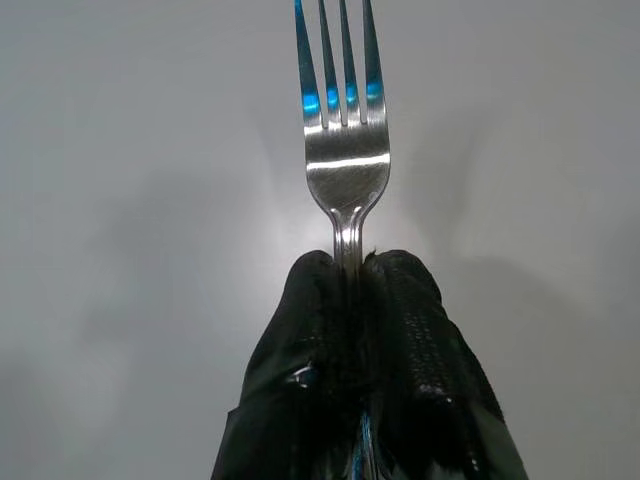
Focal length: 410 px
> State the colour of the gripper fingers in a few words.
Mostly black
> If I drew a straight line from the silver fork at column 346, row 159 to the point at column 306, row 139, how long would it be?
approx. 1.2 cm
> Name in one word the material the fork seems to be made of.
Metal
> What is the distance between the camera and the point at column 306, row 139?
approx. 10.5 cm
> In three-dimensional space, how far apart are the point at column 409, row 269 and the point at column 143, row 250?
approx. 12.6 cm
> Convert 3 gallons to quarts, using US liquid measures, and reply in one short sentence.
Three US gallons equal 12 quarts.
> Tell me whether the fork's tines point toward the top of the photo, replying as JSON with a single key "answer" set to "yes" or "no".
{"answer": "yes"}
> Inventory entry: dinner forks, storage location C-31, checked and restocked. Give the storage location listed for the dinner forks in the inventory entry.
The dinner forks are stored at location C-31.
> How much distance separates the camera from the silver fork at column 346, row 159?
approx. 10.8 cm
